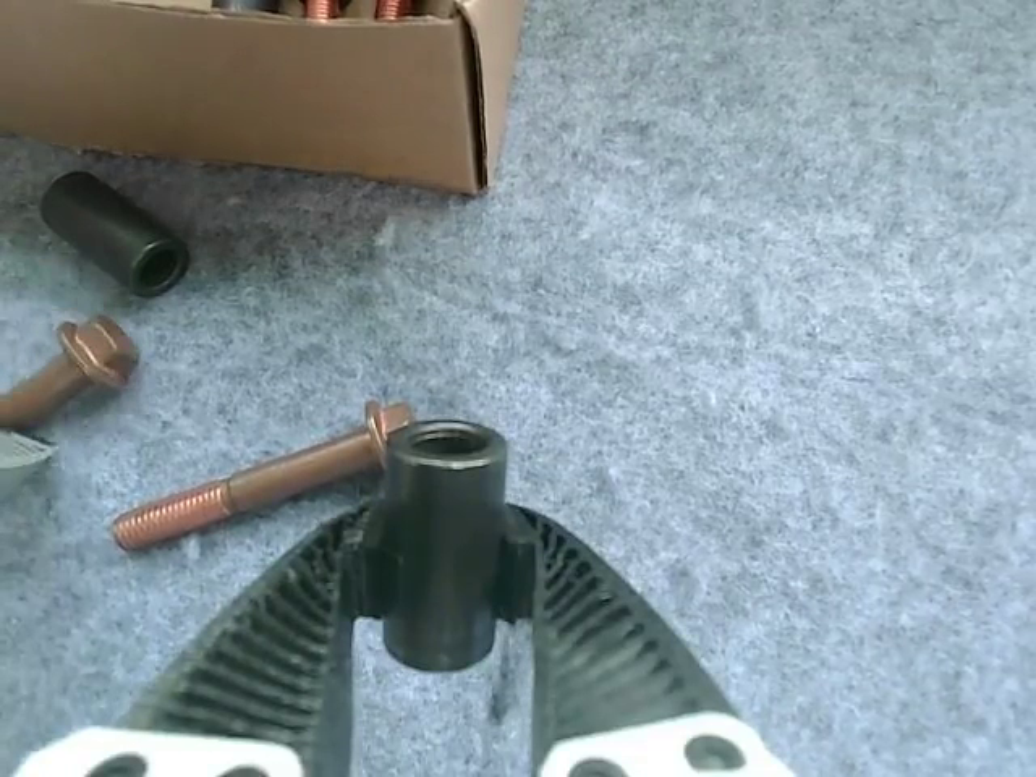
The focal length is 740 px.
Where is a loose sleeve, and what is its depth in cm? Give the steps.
Location: (114, 232)
Edges: (93, 262), (136, 204)
Apparent size = sqrt((136 - 93)^2 + (262 - 204)^2) = 72 px
Physical size: about 1.8 cm
Distance from the camera = focal length * physical size / apparent size = 740 * 1.8 / 72 = 18.5 cm
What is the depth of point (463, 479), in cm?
10.8
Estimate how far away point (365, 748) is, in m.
0.165
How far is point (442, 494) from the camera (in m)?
0.108
